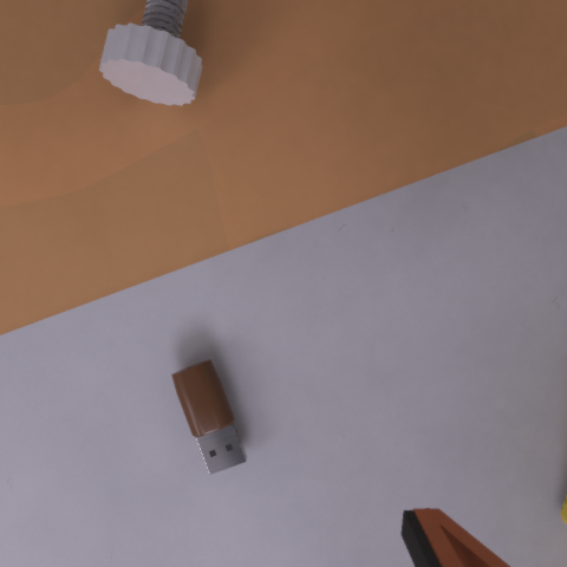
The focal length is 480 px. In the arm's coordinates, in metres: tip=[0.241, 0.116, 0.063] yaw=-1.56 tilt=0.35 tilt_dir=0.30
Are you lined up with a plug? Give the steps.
Plug: pixel (209, 416)
Where the gripper would land: (221, 438)
Offset right in the image ≈ -0.003 m
Offset up in the image ≈ 0.007 m
Image right, in the arm's axes = (cos(yaw), sin(yaw)) = (cos(-1.56), sin(-1.56)) = (0.011, -1.000)
Image up, in the arm's axes = (-sin(yaw), cos(yaw)) = (1.000, 0.011)
Move = offset right · image right + offset up · image up = -0.003 · (0.011, -1.000) + 0.007 · (1.000, 0.011) = (0.007, 0.003) m
Goal = tip + move = (0.241, 0.116) + (0.007, 0.003) = (0.248, 0.119) m
Length of the move = √(0.007² + 0.003²) = 0.008 m
Lined up (within 0.02 m)? 0.008 < 0.02, so yes
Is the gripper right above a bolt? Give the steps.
Bolt: pixel (154, 56)
Where the gripper would land: (221, 438)
Offset right in the image ≈ -0.012 m
Offset up in the image ≈ 0.107 m
Image right, in the arm's axes = (cos(yaw), sin(yaw)) = (cos(-1.56), sin(-1.56)) = (0.011, -1.000)
Image up, in the arm's axes = (-sin(yaw), cos(yaw)) = (1.000, 0.011)
Move = offset right · image right + offset up · image up = -0.012 · (0.011, -1.000) + 0.107 · (1.000, 0.011) = (0.107, 0.013) m
Goal = tip + move = (0.241, 0.116) + (0.107, 0.013) = (0.348, 0.129) m
Length of the move = √(0.107² + 0.013²) = 0.108 m
Lined up (within 0.02 m)? 0.108 ≥ 0.02, so no
